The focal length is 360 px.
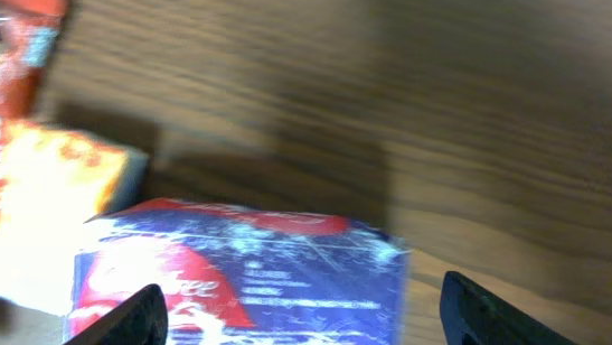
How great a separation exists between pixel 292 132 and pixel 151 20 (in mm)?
90

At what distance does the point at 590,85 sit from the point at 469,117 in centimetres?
7.2

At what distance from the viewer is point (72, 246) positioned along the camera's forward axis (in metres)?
0.140

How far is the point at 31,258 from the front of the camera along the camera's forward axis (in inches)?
5.47

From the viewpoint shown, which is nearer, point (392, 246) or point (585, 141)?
point (392, 246)

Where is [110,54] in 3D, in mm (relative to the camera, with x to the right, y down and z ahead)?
(-97, -59, 177)

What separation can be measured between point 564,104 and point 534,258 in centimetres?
8.6

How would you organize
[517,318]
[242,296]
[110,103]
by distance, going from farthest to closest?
1. [110,103]
2. [242,296]
3. [517,318]

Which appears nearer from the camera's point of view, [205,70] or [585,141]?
[205,70]

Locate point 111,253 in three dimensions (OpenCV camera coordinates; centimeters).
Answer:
(-6.5, 2.7, 11.8)

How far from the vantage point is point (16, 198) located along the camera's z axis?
14.2 centimetres

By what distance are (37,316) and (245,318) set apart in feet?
0.404

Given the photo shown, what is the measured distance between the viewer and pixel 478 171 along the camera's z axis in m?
0.196

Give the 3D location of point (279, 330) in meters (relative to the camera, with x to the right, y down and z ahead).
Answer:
(-0.009, 0.054, 0.122)

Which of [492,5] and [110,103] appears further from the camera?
[492,5]

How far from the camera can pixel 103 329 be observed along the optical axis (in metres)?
0.066

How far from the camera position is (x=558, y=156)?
20.1cm

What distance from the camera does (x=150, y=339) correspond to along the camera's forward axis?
0.269 feet

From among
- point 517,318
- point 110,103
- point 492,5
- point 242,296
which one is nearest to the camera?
point 517,318

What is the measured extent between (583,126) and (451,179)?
0.268 ft

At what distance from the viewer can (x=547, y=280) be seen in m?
0.199

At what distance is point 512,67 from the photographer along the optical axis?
7.85 inches

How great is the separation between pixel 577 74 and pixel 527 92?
3.1cm
